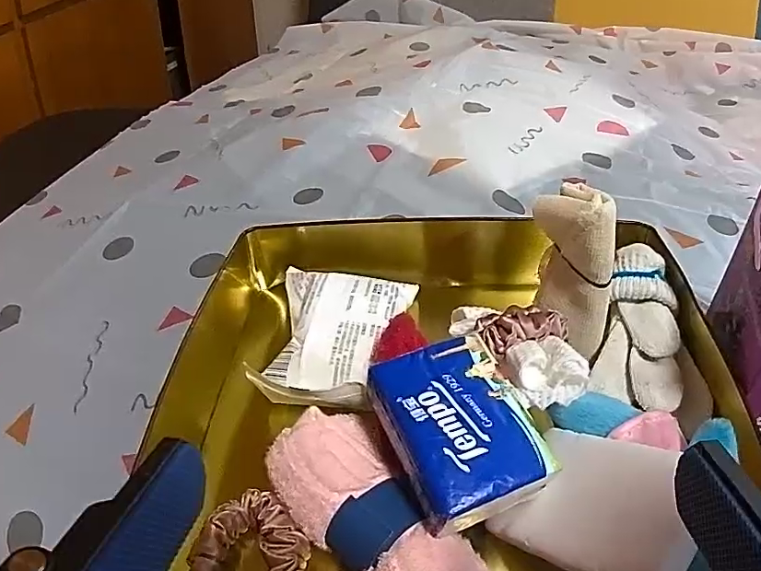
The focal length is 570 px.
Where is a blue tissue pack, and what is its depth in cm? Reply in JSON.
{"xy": [455, 431], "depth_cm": 21.3}
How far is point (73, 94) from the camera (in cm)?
92.0
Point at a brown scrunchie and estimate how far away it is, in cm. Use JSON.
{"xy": [248, 560], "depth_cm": 23.1}
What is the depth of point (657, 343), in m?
0.299
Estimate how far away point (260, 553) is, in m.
0.234
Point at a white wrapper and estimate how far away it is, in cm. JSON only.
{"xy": [342, 322], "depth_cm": 30.7}
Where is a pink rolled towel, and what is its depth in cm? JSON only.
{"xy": [386, 535], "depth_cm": 20.7}
